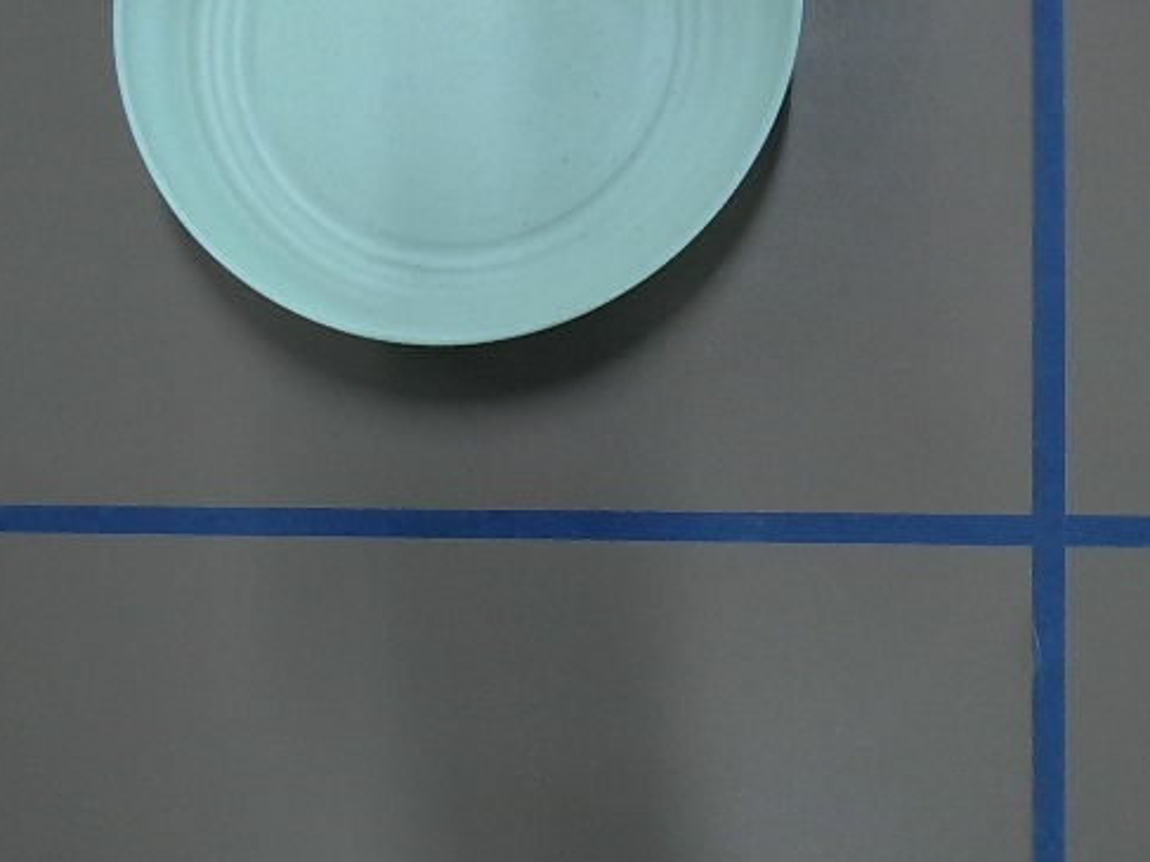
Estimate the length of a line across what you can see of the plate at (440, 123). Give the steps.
Actual size: about 21.2 cm
Edges: (131, 125), (770, 125)
Apparent size = 770 - 131 = 639 px
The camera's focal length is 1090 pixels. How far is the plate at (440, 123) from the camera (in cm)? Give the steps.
Depth = focal length * actual size / apparent size = 1090 * 21.2 / 639 = 36.2 cm
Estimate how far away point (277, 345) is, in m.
0.39
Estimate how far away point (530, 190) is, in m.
0.38
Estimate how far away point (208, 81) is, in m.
0.38
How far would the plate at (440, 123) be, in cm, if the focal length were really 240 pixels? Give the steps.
Depth = focal length * actual size / apparent size = 240 * 21.2 / 639 = 8.0 cm
